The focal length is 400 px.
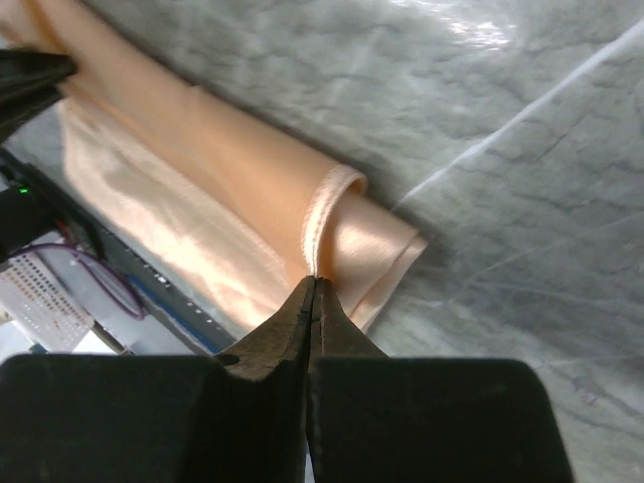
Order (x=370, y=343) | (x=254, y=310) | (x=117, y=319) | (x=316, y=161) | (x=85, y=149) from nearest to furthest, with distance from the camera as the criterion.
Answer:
(x=370, y=343) → (x=316, y=161) → (x=254, y=310) → (x=85, y=149) → (x=117, y=319)

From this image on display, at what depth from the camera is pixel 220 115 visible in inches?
6.00

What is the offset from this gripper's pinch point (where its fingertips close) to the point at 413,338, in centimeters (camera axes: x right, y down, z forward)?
(4.2, 2.5, 2.5)

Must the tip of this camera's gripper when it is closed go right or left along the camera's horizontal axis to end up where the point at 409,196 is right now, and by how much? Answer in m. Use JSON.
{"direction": "right", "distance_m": 0.031}

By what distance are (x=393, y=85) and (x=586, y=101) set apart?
4.7cm

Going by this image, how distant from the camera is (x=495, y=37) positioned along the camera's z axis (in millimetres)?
87

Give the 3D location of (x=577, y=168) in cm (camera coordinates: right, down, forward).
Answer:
(5.9, -1.7, 9.3)

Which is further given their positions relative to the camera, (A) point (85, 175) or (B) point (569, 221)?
(A) point (85, 175)

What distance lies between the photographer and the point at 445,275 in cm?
14.0

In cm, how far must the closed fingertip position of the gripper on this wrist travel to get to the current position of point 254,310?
9.7

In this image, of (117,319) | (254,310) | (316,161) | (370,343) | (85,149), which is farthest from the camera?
(117,319)

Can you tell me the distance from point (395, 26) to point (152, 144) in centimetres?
15.1

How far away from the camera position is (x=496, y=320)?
5.40 inches

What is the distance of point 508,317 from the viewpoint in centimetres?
13.3

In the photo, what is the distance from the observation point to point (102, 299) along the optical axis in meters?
0.669

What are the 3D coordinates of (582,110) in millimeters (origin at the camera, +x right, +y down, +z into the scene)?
(55, -28, 85)

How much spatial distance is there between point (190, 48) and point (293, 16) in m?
0.057

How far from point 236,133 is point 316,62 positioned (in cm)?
4.4

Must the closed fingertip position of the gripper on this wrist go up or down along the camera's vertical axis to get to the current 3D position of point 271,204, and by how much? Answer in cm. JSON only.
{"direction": "up", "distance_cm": 3.1}

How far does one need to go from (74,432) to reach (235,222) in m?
0.175

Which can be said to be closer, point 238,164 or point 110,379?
point 110,379

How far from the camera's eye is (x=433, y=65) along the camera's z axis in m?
0.100

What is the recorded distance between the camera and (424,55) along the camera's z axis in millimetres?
100

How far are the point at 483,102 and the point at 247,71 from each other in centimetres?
8.5

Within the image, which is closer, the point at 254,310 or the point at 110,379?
the point at 110,379

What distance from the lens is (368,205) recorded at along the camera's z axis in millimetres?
133

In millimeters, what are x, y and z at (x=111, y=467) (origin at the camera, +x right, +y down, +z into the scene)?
(-16, 17, 29)
